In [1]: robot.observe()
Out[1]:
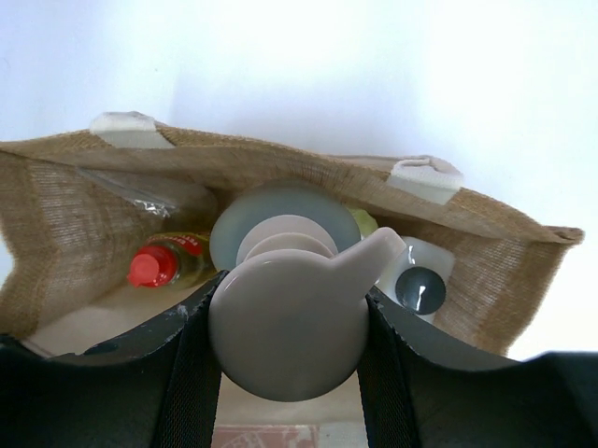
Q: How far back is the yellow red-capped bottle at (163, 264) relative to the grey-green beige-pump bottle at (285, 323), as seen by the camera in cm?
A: 14.6
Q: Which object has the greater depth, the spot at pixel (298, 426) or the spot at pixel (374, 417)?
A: spot at pixel (298, 426)
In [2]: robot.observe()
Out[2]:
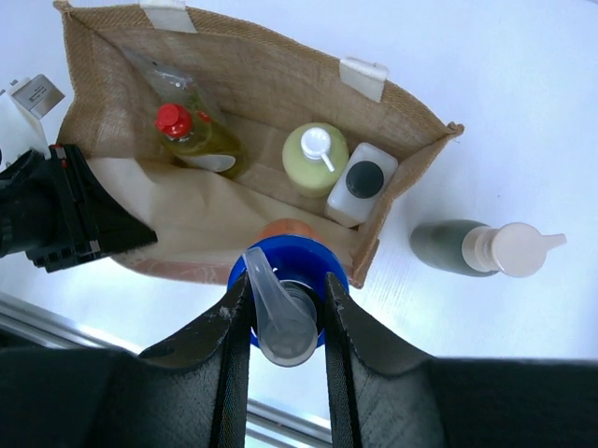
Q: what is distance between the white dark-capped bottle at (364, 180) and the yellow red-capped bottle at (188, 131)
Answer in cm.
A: 17.6
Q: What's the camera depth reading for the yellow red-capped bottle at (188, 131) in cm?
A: 35.3
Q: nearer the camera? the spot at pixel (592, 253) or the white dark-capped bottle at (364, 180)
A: white dark-capped bottle at (364, 180)
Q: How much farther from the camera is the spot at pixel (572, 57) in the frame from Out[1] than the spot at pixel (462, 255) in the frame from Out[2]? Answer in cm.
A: 6.7
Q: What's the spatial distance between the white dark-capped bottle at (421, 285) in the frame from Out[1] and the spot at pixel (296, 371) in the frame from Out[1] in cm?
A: 18.9
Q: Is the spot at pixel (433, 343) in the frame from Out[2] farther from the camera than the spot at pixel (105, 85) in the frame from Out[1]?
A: Yes
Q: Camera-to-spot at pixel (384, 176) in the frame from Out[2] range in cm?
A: 36.0
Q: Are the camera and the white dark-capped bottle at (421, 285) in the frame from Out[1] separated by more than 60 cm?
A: No
